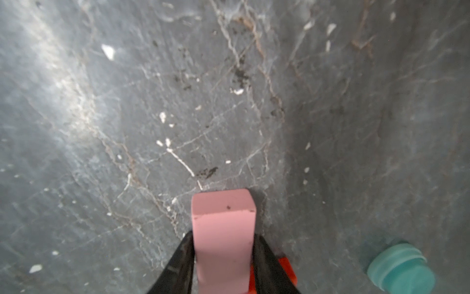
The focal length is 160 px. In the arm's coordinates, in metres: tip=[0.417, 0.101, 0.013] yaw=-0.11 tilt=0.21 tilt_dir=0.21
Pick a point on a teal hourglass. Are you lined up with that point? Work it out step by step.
Teal hourglass: pixel (399, 264)
Going straight down, the gripper lands at: (227, 241)
Gap right in the image: about 0.130 m
Gap up in the image: about -0.039 m
Image right, in the arm's axes = (cos(yaw), sin(yaw)) = (cos(-0.11), sin(-0.11)) = (0.994, -0.110)
Image up, in the arm's axes = (-sin(yaw), cos(yaw)) = (0.110, 0.994)
Move = gap right * image right + gap up * image up = 0.130 * (0.994, -0.110) + (-0.039) * (0.110, 0.994) = (0.125, -0.053) m
Target = tip + move = (0.417, 0.101) + (0.125, -0.053) = (0.542, 0.048) m
Length of the move = sqrt(0.125^2 + (-0.053)^2) = 0.136 m
Lined up (within 0.02 m)? 0.136 >= 0.02, so no
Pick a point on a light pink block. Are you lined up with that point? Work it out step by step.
Light pink block: pixel (223, 221)
Going straight down, the gripper lands at: (227, 241)
Gap right in the image: about -0.004 m
Gap up in the image: about 0.025 m
Image right, in the arm's axes = (cos(yaw), sin(yaw)) = (cos(-0.11), sin(-0.11)) = (0.994, -0.110)
Image up, in the arm's axes = (-sin(yaw), cos(yaw)) = (0.110, 0.994)
Move = gap right * image right + gap up * image up = -0.004 * (0.994, -0.110) + 0.025 * (0.110, 0.994) = (-0.001, 0.025) m
Target = tip + move = (0.417, 0.101) + (-0.001, 0.025) = (0.416, 0.126) m
Length of the move = sqrt((-0.001)^2 + 0.025^2) = 0.025 m
Lined up (within 0.02 m)? 0.025 >= 0.02, so no
